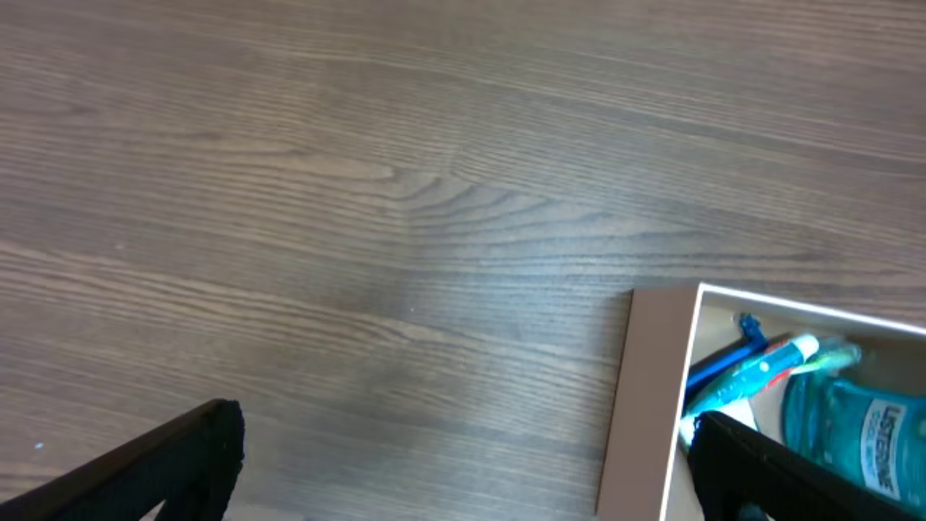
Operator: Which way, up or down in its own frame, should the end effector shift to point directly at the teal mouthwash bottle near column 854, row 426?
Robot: It's down.
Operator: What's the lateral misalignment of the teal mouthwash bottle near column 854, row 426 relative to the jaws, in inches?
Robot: Just about 10.5 inches right.
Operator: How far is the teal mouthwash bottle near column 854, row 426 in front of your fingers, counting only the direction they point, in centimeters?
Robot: 16.5 centimeters.
